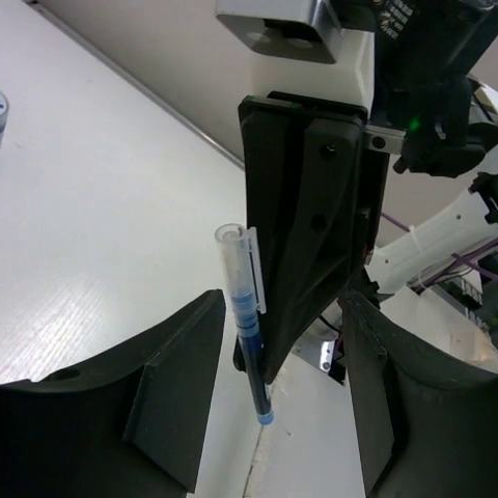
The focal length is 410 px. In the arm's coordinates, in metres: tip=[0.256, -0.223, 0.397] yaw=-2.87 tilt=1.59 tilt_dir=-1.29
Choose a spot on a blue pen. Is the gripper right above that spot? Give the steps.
Blue pen: at (237, 243)
Spot straight below the gripper: (68, 491)
Offset right in the picture ≈ -0.023 m, after correcting for the viewing angle (in raw pixels, the point is right of the landing spot)
Offset up in the picture ≈ 0.010 m
Picture right, in the arm's axes = (cos(yaw), sin(yaw)) = (cos(-2.87), sin(-2.87)) = (-0.963, -0.268)
Picture up, in the arm's axes = (-sin(yaw), cos(yaw)) = (0.268, -0.963)
Move = offset right × picture right + offset up × picture up = -0.023 × (-0.963, -0.268) + 0.010 × (0.268, -0.963) = (0.025, -0.003) m
Target = tip + move = (0.256, -0.223) + (0.025, -0.003) = (0.281, -0.226) m
Length of the move = √(0.025² + (-0.003)²) = 0.025 m
Lined up (within 0.02 m)? 0.025 ≥ 0.02, so no
